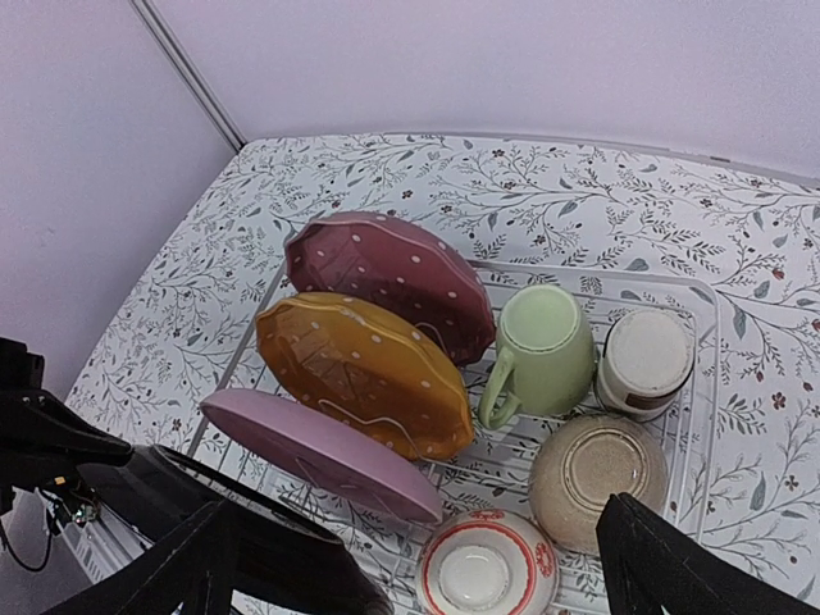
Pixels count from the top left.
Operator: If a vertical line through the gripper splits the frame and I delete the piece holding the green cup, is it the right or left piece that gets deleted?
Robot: Right
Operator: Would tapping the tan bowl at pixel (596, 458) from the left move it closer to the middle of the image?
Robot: No
